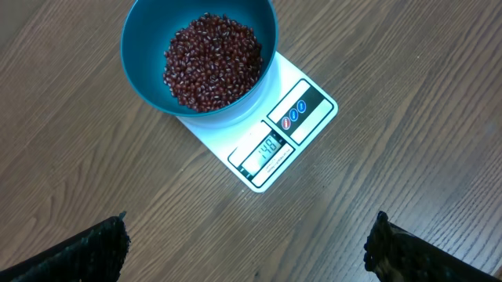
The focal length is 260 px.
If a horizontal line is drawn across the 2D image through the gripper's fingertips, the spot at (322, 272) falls below it.
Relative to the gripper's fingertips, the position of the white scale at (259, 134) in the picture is higher.
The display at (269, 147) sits 12.6 inches from the camera.
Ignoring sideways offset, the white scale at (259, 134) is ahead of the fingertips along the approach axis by 8.7 inches.
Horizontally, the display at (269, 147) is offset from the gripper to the right.
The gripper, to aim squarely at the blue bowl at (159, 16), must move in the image up.
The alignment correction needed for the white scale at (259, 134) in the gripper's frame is 0.4 inches to the right and 2.4 inches down.
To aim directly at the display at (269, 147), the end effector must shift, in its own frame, down.
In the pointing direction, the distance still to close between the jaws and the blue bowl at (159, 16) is 10.5 inches.
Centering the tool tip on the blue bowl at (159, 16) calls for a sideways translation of 4.4 inches to the left.
